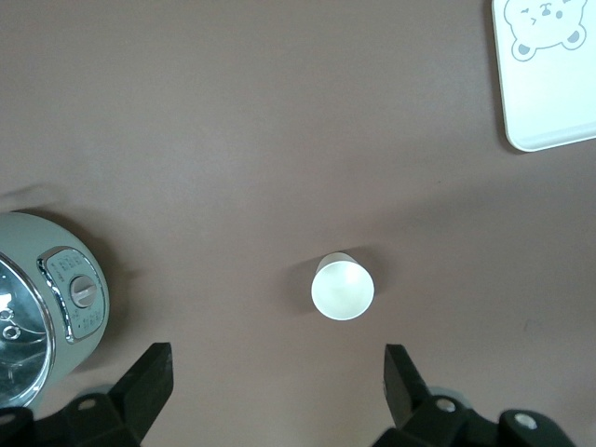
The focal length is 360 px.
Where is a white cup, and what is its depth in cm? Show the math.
Pixel: (342, 291)
Edges: (318, 267), (363, 311)
Size in pixels = sqrt((363 - 318)**2 + (311 - 267)**2) = 63 px
Physical size ~ 7.9 cm
Distance = focal length * physical size / size in pixels = 360 * 7.9 / 63 = 45.1 cm
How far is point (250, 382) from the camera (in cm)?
56.4
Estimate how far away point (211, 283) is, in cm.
53.5
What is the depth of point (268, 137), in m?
0.493
